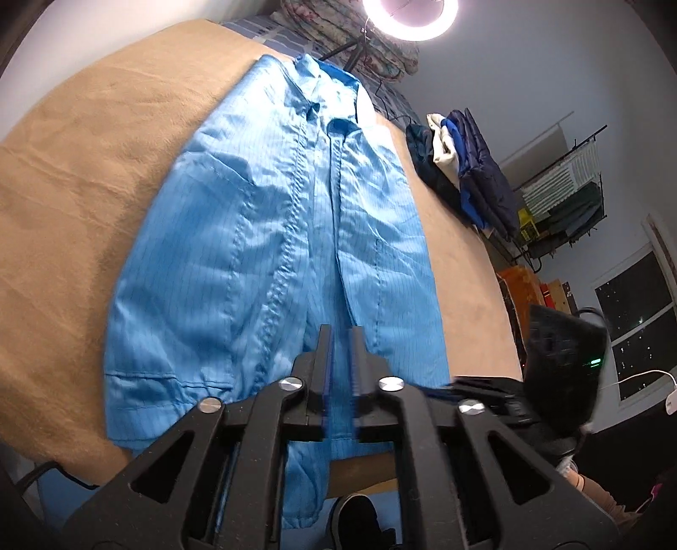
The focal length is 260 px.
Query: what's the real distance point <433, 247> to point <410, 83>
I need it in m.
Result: Close to 1.497 m.
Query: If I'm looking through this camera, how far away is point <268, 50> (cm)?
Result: Close to 42.7 cm.
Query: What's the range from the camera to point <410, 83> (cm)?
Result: Estimated at 133.4 cm.
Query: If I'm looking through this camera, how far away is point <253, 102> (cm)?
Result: Roughly 25.2 cm from the viewpoint.
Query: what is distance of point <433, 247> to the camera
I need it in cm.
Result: Roughly 44.0 cm.
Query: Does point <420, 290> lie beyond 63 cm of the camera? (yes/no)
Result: No
